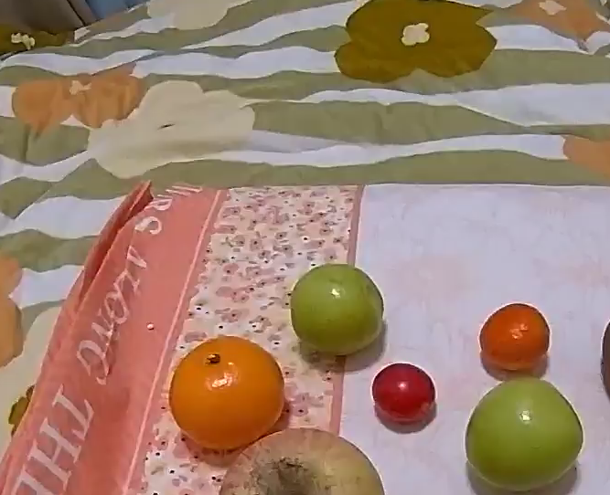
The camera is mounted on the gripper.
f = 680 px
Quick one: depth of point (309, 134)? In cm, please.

Looks like 94.1 centimeters.

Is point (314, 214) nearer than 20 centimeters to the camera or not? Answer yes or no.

no

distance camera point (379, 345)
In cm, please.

40.0 centimeters from the camera.

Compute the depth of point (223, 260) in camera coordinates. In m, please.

Looks like 0.485 meters.

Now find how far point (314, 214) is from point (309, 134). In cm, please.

It's about 45.0 centimeters.

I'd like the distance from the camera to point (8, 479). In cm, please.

Looks like 29.4 centimeters.

